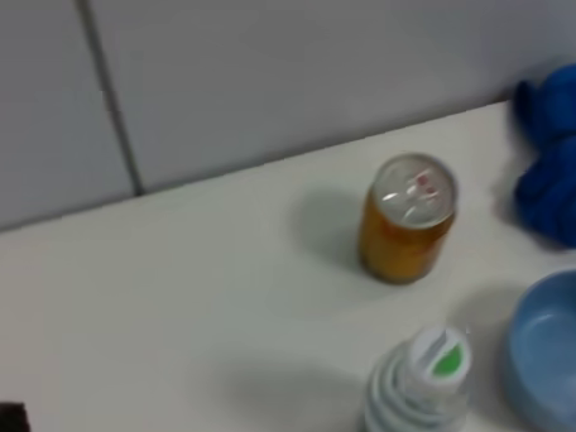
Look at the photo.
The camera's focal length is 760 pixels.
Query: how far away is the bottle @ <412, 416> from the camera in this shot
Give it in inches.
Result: The bottle @ <412, 416> sits about 15.9 in away.
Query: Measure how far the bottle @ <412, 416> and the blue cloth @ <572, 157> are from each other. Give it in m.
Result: I get 0.279 m.
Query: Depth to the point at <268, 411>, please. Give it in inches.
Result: Close to 20.4 in.
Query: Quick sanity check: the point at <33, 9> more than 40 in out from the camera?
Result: no
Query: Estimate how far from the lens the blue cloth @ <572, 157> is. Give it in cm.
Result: About 58.3 cm from the camera.
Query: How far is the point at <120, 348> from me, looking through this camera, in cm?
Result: I'd estimate 53.7 cm.
